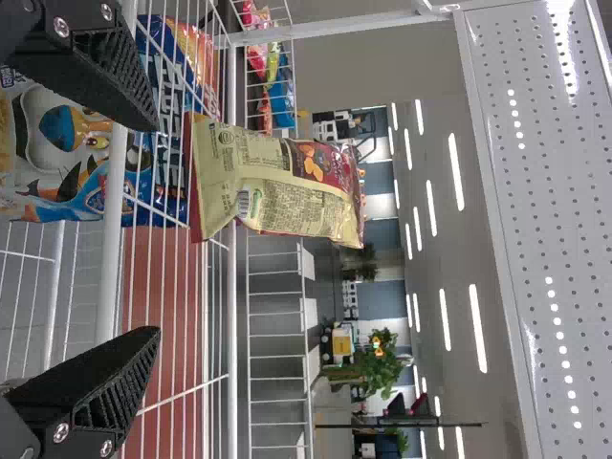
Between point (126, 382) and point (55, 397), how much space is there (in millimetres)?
26

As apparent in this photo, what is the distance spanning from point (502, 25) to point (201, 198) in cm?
48.5

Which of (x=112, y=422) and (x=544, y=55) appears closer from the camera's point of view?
(x=112, y=422)

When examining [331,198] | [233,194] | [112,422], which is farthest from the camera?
[331,198]

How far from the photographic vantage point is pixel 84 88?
111 mm

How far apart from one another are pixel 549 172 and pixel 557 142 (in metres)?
0.043

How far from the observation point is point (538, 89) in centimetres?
49.4

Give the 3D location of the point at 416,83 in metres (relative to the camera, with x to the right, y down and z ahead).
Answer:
(0.619, -0.840, 2.188)

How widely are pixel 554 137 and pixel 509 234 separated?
14.1 cm

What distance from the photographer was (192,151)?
16.63 inches

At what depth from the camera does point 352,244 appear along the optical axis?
517mm

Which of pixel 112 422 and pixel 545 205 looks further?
pixel 545 205

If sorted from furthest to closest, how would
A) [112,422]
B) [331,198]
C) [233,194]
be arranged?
[331,198] > [233,194] > [112,422]

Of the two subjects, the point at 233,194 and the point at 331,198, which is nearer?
the point at 233,194

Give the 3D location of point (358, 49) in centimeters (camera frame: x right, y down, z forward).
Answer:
(25.5, -95.1, 199.7)

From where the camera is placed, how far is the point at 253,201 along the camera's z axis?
41.5cm

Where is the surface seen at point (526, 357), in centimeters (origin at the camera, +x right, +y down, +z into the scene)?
(25.1, 15.2, 43.5)

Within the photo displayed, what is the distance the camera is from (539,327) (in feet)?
1.439

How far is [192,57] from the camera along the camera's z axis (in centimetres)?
49.1

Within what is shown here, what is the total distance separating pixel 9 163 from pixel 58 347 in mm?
276

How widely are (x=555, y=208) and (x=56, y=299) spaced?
69.2 centimetres

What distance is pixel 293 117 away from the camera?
1.764 metres

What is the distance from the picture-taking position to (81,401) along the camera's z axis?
102 mm
